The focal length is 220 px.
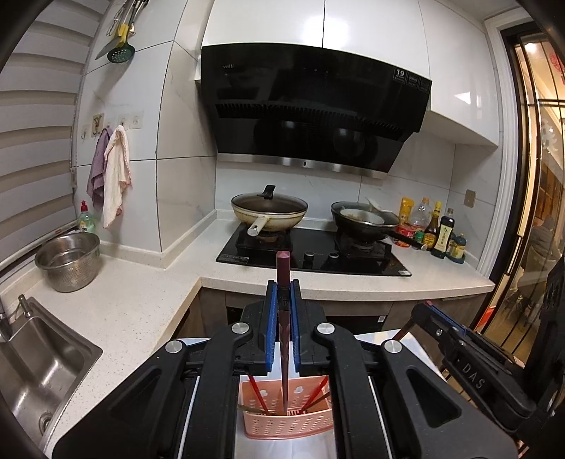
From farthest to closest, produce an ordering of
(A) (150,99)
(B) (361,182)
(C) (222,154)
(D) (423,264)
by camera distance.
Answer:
1. (B) (361,182)
2. (C) (222,154)
3. (D) (423,264)
4. (A) (150,99)

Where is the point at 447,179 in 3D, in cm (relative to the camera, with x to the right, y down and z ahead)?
(105.7, -31.9, 107.5)

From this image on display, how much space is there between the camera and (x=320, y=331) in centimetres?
7.6

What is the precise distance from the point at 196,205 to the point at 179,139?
1.099 ft

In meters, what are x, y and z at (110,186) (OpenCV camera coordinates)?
(-0.528, -0.129, 0.501)

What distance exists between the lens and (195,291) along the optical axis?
605 millimetres

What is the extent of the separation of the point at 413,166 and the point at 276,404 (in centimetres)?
128.5

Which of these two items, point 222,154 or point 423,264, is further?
point 222,154

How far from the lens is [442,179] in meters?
1.079

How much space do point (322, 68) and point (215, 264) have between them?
789 mm

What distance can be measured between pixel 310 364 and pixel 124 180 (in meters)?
0.709

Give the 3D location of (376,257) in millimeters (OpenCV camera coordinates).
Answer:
(396, 121, 855)

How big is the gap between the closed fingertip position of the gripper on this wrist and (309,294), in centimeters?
55.3

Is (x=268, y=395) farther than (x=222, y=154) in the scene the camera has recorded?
No

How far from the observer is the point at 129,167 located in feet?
1.737

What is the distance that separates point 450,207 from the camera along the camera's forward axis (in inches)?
42.41

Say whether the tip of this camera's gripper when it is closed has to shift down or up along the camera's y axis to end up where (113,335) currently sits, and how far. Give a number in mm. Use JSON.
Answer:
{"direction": "down", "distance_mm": 207}

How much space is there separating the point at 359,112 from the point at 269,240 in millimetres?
636

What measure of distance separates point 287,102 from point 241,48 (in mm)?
278

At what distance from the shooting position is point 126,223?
60.4 cm

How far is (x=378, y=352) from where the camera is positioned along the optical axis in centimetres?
6.6

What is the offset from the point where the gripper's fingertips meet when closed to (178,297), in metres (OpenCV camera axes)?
(-0.286, 0.152, 0.398)

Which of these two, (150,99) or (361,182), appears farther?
(361,182)

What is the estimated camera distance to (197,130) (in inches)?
30.98

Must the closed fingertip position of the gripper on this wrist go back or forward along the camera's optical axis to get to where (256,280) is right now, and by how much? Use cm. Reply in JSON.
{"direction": "forward", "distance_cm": 53.3}

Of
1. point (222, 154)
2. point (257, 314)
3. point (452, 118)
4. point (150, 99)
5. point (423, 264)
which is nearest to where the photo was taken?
point (257, 314)

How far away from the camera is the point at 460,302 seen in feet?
2.246
